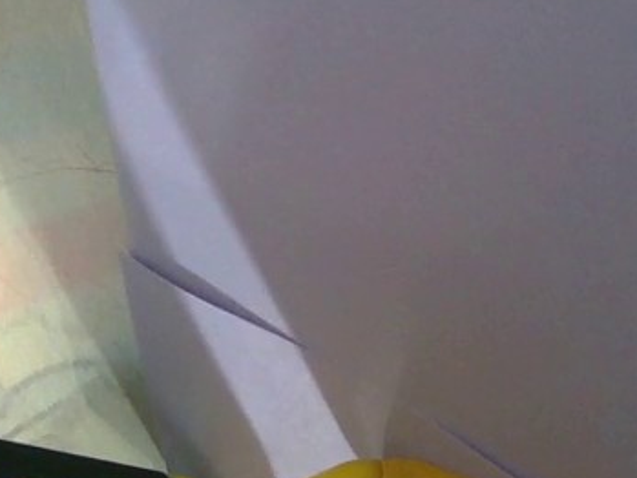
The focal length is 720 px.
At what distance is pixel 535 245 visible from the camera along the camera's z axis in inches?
2.56

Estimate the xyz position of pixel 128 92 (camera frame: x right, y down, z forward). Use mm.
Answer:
(-29, -23, 113)

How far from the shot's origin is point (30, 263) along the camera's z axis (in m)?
0.182

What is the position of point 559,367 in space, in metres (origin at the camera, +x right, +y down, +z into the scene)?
(0.023, 0.012, 0.067)

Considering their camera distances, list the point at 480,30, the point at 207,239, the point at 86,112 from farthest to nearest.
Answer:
1. the point at 86,112
2. the point at 207,239
3. the point at 480,30

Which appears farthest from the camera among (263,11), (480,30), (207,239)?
(207,239)

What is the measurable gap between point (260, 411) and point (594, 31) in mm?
79

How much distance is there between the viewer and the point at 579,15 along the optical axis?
0.055m

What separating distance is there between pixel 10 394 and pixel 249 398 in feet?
0.523

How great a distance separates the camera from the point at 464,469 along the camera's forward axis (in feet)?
0.269

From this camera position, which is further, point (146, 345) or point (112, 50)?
point (146, 345)

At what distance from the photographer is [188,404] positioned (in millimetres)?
134

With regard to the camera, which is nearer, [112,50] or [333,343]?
[333,343]

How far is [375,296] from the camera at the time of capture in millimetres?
84

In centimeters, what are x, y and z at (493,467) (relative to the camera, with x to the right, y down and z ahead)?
(1.9, 2.5, 7.8)

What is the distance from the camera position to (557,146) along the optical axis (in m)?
0.060

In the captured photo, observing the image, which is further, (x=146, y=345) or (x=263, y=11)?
(x=146, y=345)

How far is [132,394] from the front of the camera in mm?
157

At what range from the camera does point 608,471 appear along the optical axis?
67mm

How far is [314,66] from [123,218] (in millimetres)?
65

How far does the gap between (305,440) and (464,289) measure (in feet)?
0.146

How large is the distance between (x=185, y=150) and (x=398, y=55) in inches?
1.78
